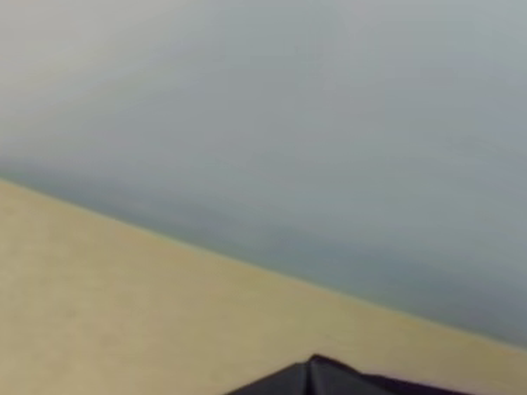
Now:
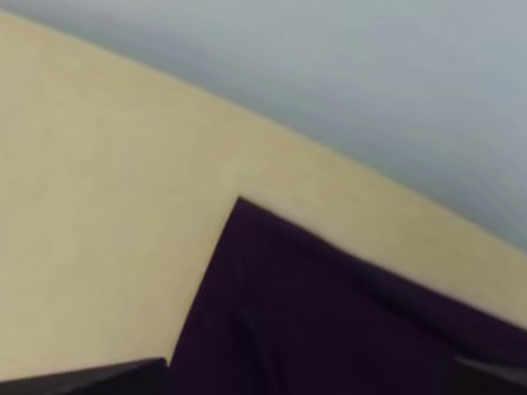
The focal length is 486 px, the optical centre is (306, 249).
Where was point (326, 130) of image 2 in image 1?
[352, 274]
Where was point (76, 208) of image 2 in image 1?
[107, 385]
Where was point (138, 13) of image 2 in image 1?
[147, 177]
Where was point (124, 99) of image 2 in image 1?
[143, 267]
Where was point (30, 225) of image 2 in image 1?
out of view
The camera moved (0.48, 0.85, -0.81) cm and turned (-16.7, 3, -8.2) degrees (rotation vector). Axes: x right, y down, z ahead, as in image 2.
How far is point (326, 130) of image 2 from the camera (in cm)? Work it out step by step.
Same point in image 1: (352, 274)
Lens distortion: small
Corrected for the turn = (352, 274) rotated by (16.7, -3, 8.2) degrees = (333, 135)
Shift in x = 333 − 326 = 7 px, too small to triangulate
Depth by eye ≈ 34.3 cm
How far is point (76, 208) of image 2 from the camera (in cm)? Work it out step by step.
Same point in image 1: (107, 385)
Lens distortion: too large to triangulate
Depth by eye ≈ 24.3 cm
